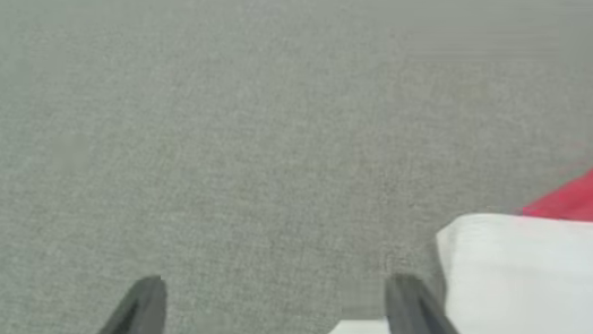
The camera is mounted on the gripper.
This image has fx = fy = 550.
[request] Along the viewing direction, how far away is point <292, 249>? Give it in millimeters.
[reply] 208 millimeters
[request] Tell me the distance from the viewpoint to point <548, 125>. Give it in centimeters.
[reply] 26 centimeters
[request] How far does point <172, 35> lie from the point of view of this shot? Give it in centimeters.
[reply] 34 centimeters
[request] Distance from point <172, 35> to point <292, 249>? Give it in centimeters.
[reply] 19 centimeters
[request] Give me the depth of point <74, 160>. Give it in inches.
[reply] 10 inches
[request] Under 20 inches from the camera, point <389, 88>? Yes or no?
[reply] yes
